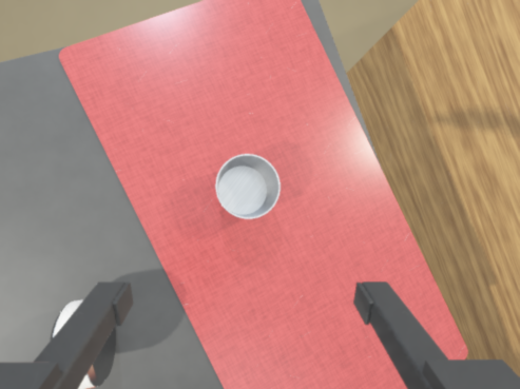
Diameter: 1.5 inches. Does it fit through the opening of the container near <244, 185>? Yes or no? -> yes
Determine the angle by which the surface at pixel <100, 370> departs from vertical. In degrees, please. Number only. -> 0
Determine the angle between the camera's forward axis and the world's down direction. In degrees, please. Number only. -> 13
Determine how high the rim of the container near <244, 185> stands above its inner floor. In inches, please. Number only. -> 1.7
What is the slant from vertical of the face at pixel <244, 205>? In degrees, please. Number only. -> 90
